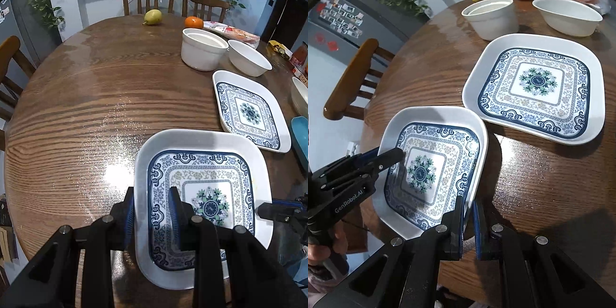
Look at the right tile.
Pick the farther one: the point at (425,124) or the point at (439,191).
=> Between the point at (425,124) and the point at (439,191), the object deeper in the scene is the point at (425,124).
Compare the depth of the point at (440,79) and the point at (361,157). Which is farther?
=> Of the point at (440,79) and the point at (361,157), the one with the larger depth is the point at (440,79).
From where this photo was taken, how far away is the point at (493,154)?
=> The point at (493,154) sits 139 mm from the camera.
